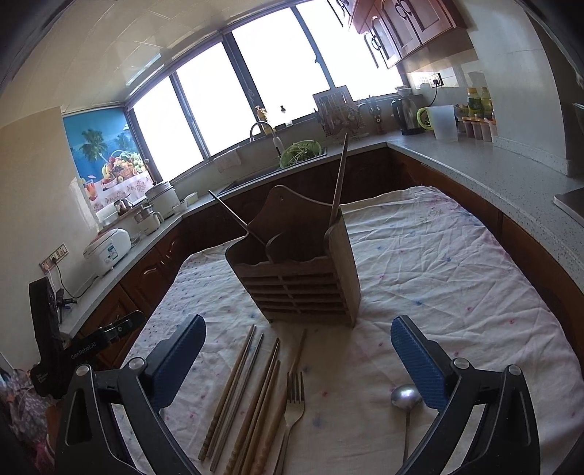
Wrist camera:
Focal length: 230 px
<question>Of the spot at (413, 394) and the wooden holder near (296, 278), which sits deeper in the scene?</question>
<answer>wooden holder near (296, 278)</answer>
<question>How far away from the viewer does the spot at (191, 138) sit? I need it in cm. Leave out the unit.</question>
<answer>185.7</answer>
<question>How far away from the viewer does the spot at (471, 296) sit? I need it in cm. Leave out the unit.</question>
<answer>23.0</answer>
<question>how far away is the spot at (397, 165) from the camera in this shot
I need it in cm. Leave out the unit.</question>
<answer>101.7</answer>
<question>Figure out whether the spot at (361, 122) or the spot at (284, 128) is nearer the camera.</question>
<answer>spot at (361, 122)</answer>
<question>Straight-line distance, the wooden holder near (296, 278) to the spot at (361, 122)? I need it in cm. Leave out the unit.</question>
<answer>149.7</answer>
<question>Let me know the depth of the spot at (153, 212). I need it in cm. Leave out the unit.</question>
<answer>142.5</answer>
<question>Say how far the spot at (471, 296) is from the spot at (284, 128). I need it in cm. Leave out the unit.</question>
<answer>173.5</answer>
